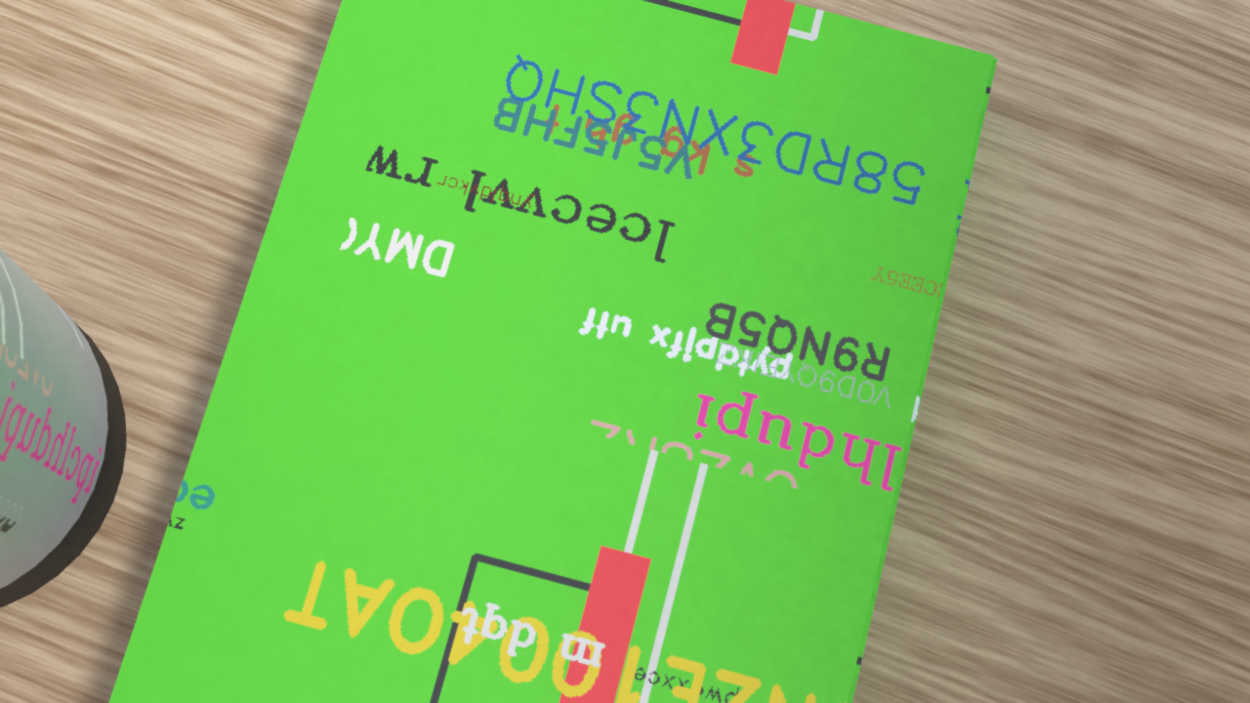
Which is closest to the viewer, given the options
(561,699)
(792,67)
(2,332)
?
(2,332)

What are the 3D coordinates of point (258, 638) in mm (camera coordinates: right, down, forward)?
(-64, 50, 301)

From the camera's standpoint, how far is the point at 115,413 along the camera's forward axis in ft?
1.052

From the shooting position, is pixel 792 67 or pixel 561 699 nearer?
pixel 561 699

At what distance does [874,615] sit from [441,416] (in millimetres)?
89

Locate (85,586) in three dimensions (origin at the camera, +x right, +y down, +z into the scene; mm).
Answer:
(-100, 43, 321)

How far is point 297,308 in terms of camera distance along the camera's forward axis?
31.5cm

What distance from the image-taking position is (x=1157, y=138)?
0.352 metres

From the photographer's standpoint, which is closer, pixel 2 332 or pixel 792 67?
pixel 2 332

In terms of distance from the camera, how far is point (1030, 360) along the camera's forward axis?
339 millimetres

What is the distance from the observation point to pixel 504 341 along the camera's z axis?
0.315 m

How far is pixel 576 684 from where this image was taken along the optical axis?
0.988 ft

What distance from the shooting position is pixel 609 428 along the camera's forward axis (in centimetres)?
31.2

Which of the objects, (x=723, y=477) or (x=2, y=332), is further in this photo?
(x=723, y=477)

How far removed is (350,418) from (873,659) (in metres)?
0.107

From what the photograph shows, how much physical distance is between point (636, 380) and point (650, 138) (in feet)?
0.154

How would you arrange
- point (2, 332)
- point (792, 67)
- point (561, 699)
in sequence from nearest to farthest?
point (2, 332) → point (561, 699) → point (792, 67)

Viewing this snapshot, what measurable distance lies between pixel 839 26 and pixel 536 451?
0.332ft

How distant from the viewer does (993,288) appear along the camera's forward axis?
0.343 meters

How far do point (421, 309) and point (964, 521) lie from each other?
110 millimetres

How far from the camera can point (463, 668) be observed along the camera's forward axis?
0.988 feet

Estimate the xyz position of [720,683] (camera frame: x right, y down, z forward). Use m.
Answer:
(0.017, 0.058, 0.302)

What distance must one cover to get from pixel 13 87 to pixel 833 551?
0.184 metres
